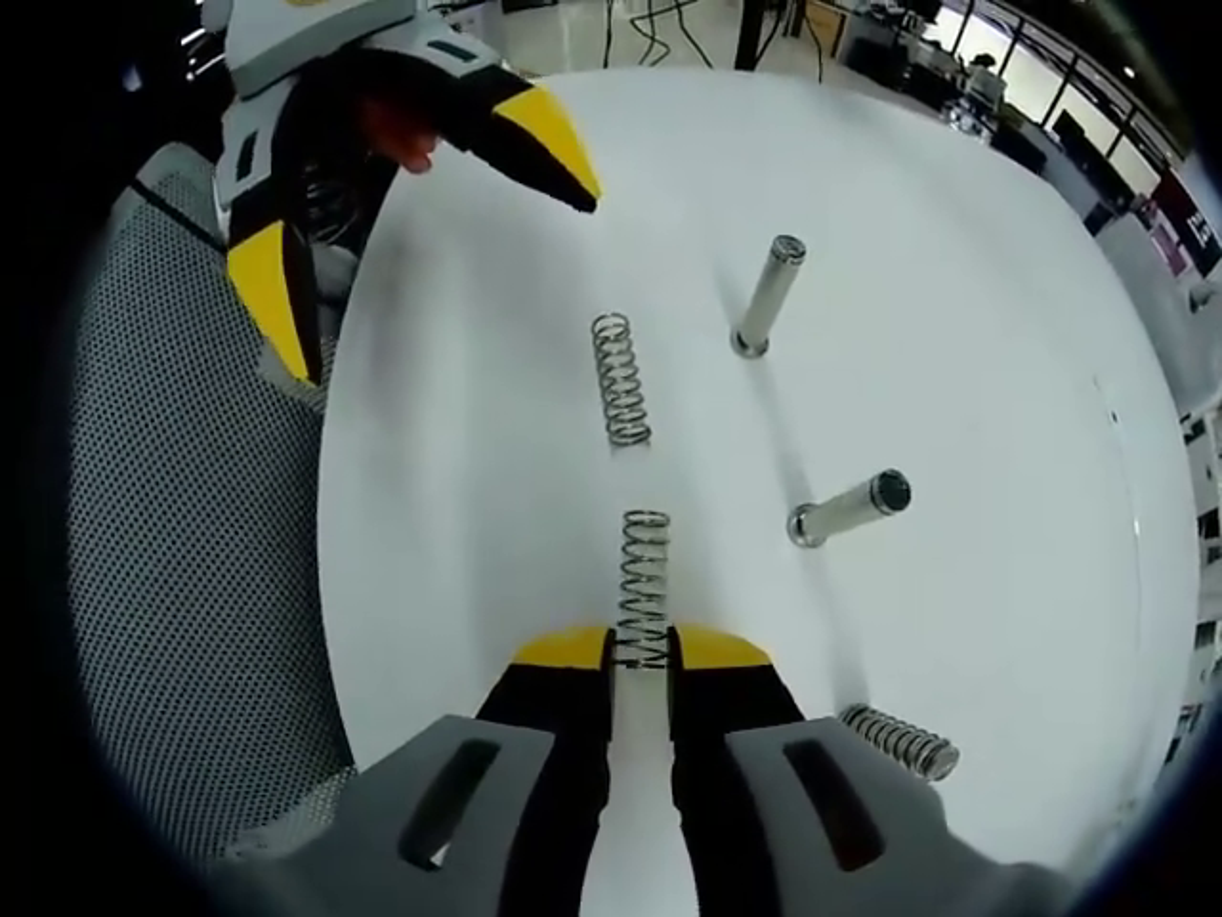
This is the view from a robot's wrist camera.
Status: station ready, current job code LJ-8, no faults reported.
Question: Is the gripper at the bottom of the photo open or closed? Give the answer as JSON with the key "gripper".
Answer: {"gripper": "closed"}

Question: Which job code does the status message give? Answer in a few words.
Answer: LJ-8

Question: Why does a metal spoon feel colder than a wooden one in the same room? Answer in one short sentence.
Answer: Metal conducts heat away from your hand faster than wood does.

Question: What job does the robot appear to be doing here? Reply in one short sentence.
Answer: It seems to be picking up springs and placing them onto upright metal pins.

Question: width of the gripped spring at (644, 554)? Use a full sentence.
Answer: The real width of the gripped spring at (644, 554) is roughly 1.6 cm.

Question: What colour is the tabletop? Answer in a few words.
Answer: It is white.

